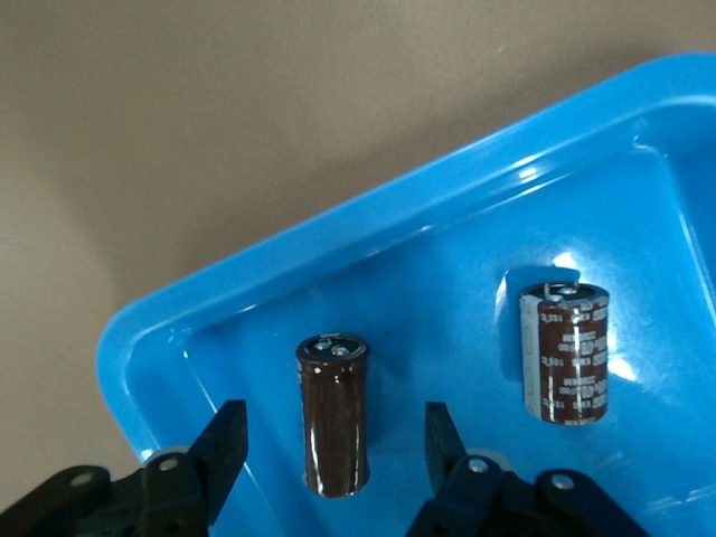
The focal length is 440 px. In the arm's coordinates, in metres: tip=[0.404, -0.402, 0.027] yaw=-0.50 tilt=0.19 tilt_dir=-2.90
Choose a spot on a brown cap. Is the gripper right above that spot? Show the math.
Brown cap: at (335, 411)
Spot straight below the gripper: (337, 428)
Error right in the image: about -0.001 m
Error up in the image: about 0.008 m
Image right, in the arm's axes = (cos(yaw), sin(yaw)) = (cos(-0.50), sin(-0.50)) = (0.878, -0.479)
Image up, in the arm's axes = (-sin(yaw), cos(yaw)) = (0.479, 0.878)
Move = error right * image right + error up * image up = -0.001 * (0.878, -0.479) + 0.008 * (0.479, 0.878) = (0.003, 0.008) m
Goal = tip + move = (0.404, -0.402) + (0.003, 0.008) = (0.407, -0.394) m
Length of the move = sqrt(0.003^2 + 0.008^2) = 0.009 m
Lined up (within 0.02 m)? 0.009 < 0.02, so yes
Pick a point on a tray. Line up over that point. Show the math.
Tray: at (369, 224)
Spot straight below the gripper: (337, 428)
Error right in the image: about 0.014 m
Error up in the image: about 0.081 m
Image right, in the arm's axes = (cos(yaw), sin(yaw)) = (cos(-0.50), sin(-0.50)) = (0.878, -0.479)
Image up, in the arm's axes = (-sin(yaw), cos(yaw)) = (0.479, 0.878)
Move = error right * image right + error up * image up = 0.014 * (0.878, -0.479) + 0.081 * (0.479, 0.878) = (0.051, 0.064) m
Goal = tip + move = (0.404, -0.402) + (0.051, 0.064) = (0.455, -0.338) m
Length of the move = sqrt(0.051^2 + 0.064^2) = 0.082 m
Lined up to begin with (within 0.02 m)? 0.082 >= 0.02, so no
